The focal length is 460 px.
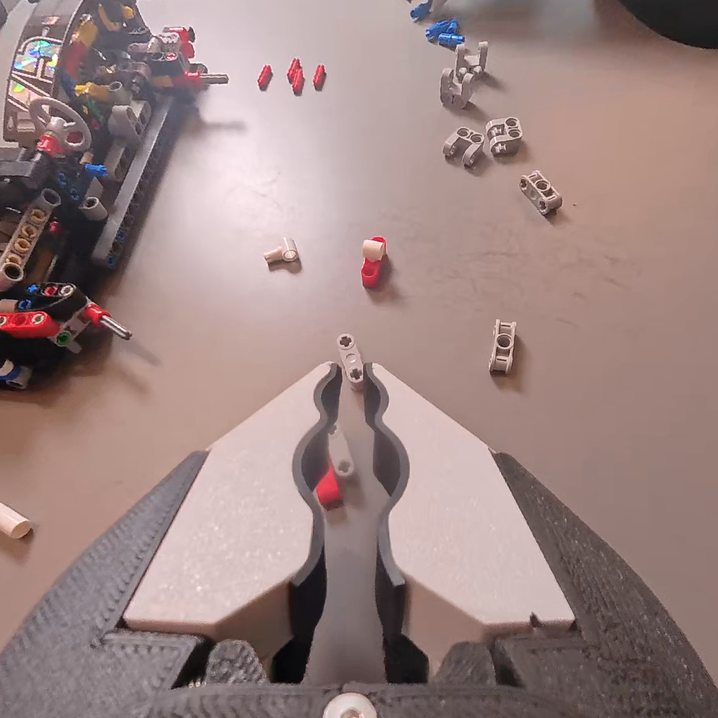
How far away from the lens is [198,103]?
29.0cm

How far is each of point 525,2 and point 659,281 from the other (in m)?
0.214

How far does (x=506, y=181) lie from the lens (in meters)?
0.239

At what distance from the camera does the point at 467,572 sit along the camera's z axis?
0.224 ft

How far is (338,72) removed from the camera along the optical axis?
29.3cm

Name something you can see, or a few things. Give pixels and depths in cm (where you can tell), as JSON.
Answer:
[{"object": "half-built car chassis", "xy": [63, 173], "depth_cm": 20.8}, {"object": "grey two-hole liftarm", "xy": [348, 352]}]

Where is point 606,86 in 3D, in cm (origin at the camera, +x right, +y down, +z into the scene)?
(13.3, -14.3, 26.6)

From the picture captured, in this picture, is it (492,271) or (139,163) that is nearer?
(492,271)

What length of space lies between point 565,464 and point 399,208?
0.473 ft

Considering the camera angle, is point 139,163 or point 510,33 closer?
point 139,163

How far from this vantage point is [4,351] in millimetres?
186

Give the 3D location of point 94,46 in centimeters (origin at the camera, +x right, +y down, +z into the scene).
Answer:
(-15.2, -17.6, 28.5)

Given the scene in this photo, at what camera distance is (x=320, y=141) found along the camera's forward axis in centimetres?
26.5

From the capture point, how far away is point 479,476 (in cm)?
8.8

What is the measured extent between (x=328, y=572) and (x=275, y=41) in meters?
0.320

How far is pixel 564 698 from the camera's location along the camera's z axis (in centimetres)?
5.1

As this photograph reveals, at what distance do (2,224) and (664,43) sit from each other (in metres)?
0.353
